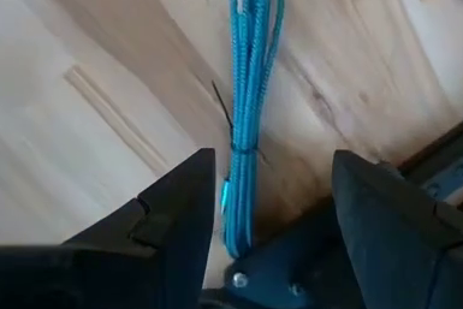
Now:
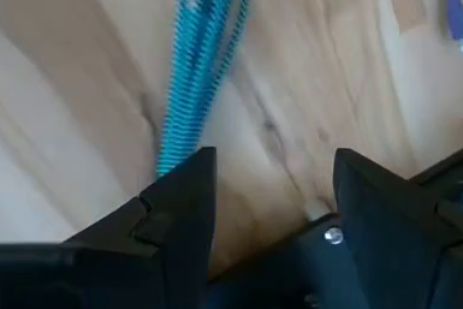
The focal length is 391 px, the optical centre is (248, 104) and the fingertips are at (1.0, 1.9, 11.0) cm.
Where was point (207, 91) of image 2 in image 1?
[262, 74]
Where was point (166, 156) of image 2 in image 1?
[237, 133]
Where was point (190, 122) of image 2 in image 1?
[251, 103]
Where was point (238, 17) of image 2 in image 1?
[278, 12]
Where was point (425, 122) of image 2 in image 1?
[457, 75]
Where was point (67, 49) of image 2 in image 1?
[154, 57]
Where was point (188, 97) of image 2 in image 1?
[248, 81]
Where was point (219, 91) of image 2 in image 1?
[272, 74]
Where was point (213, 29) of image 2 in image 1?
[259, 25]
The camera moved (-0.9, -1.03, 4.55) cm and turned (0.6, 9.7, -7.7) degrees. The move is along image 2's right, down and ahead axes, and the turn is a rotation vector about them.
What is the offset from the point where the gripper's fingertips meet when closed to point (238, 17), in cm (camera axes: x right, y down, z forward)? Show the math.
In image 1: (278, 12)
Lens distortion: small
Corrected for the turn = (278, 12) rotated by (-0.6, -9.7, 7.7) degrees = (224, 17)
Shift in x = 224 - 238 = -14 px
Pixels from centre = 224 - 248 = -24 px
Depth = (focal length · move right - pixels from centre · move ahead) / shift = (391 · (-0.9) - (-24) · 4.55) / (-14) = (-351.9 - (-109.2)) / (-14) = -242.7 / (-14) = 17.3 cm
Right of the camera = (x - centre x) · depth / focal length = (238 - 248) · 17.3 / 391 = -0.4 cm
Down from the camera = (y - centre y) · depth / focal length = (17 - 104) · 17.3 / 391 = -3.8 cm
Offset = (right, down, depth) - fingertips = (-0.4, -3.8, 17.3) - (1.0, 1.9, 11.0) = (-1.4, -5.7, 6.3) cm
Is that point where the fingertips would close? no
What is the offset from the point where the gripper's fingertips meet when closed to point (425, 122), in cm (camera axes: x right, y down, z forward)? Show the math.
In image 1: (457, 75)
Lens distortion: small
Corrected for the turn = (457, 75) rotated by (-0.6, -9.7, 7.7) degrees = (380, 103)
Shift in x = 380 - 425 = -45 px
Pixels from centre = 380 - 248 = 132 px
Depth = (focal length · move right - pixels from centre · move ahead) / shift = (391 · (-0.9) - 132 · 4.55) / (-45) = (-351.9 - 600.6) / (-45) = -952.5 / (-45) = 21.2 cm
Right of the camera = (x - centre x) · depth / focal length = (425 - 248) · 21.2 / 391 = 9.6 cm
Down from the camera = (y - centre y) · depth / focal length = (122 - 104) · 21.2 / 391 = 1.0 cm
Offset = (right, down, depth) - fingertips = (9.6, 1.0, 21.2) - (1.0, 1.9, 11.0) = (8.6, -0.9, 10.2) cm
Is that point where the fingertips would close? no
